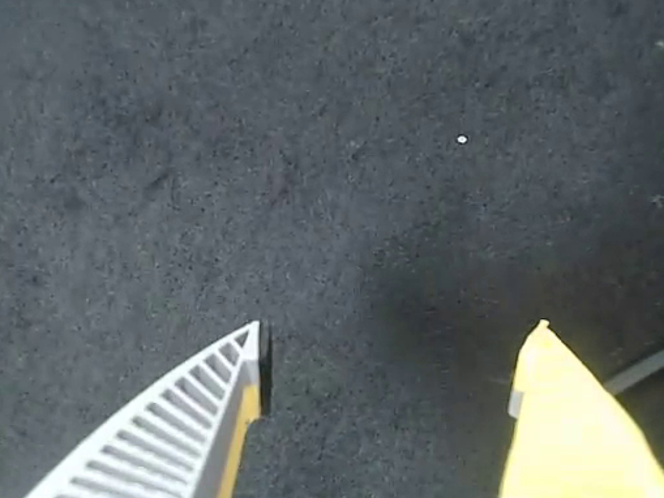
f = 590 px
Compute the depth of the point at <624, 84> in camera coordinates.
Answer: About 5.9 inches.
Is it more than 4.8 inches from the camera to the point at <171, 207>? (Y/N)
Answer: Y.
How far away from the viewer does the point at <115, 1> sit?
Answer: About 6.4 inches.
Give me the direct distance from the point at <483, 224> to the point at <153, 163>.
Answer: About 3.6 inches.
